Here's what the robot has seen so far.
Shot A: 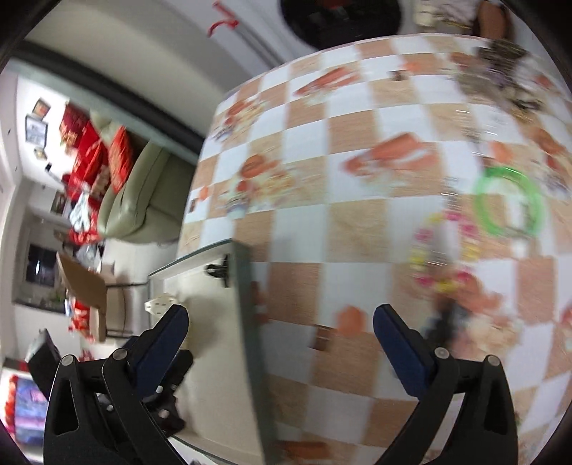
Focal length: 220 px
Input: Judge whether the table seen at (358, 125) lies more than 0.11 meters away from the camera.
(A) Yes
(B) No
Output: (A)
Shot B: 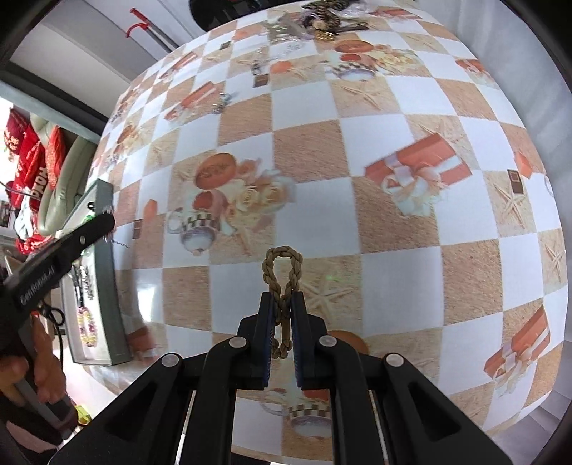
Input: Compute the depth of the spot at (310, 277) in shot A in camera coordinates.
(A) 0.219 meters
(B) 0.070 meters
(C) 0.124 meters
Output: (A)
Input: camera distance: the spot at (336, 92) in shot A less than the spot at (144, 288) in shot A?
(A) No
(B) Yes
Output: (B)
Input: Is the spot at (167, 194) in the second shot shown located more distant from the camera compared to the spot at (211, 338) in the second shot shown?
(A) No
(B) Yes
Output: (B)
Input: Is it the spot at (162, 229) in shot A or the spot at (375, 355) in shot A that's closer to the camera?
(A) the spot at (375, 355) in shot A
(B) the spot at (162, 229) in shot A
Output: (A)
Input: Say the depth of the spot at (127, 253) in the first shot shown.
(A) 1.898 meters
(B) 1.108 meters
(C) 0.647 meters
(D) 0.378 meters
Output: (A)
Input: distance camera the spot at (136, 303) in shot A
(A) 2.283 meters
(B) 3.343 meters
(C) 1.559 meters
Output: (C)
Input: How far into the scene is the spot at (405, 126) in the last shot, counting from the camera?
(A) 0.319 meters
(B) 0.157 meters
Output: (B)
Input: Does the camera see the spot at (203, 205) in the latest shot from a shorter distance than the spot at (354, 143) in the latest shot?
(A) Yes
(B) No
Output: (B)
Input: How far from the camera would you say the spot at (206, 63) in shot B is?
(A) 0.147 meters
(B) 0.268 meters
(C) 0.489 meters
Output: (B)
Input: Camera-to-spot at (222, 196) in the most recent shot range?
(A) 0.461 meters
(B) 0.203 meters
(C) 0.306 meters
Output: (B)
